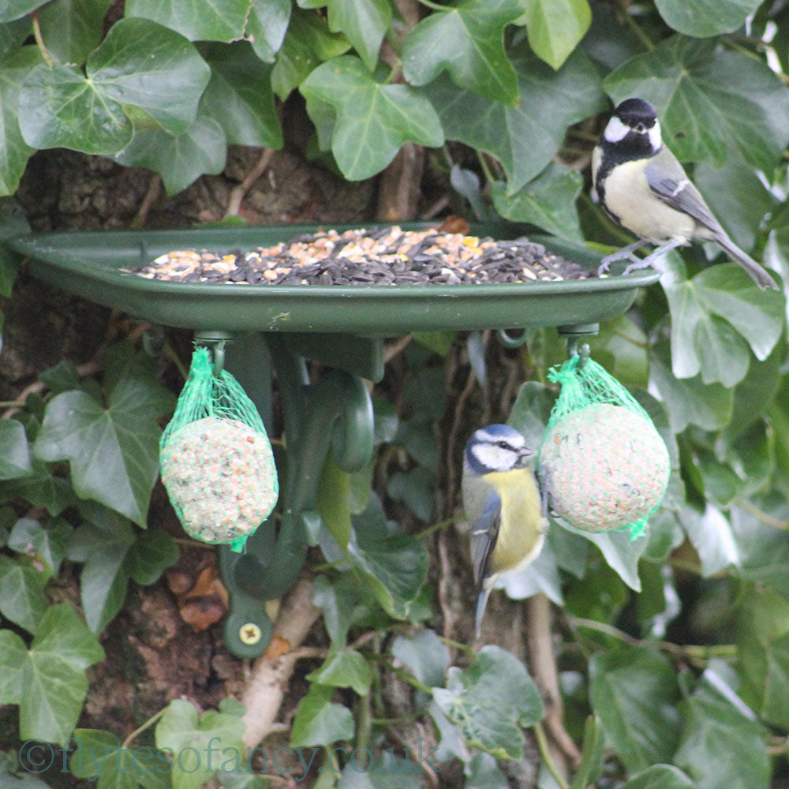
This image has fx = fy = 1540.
How far is the spot at pixel (600, 428) from where the picture was taken? (Unit: cm) Leave out the unit.
86.7
How much distance separates the camera from the green mesh net bag located at (218, 458)? (Unit: cm) Leave out the unit.
82.0
depth of the spot at pixel (265, 678)
(Unit: cm) Leave out the unit.
107.5
What's the camera depth reading for the green plastic tray rim located at (312, 303)? (Unit: cm) Leave out the unit.
80.0
Compute the depth of the spot at pixel (375, 301) in camera coordinates. (Unit: cm) Leave out the unit.
80.3
Under 150 cm from the camera, the spot at pixel (322, 295)? True or false?
True
What's the straight distance from the green plastic tray rim located at (312, 303) over to the green mesh net bag located at (218, 458)? (Unit: cm) Leave out the unit.
9.9
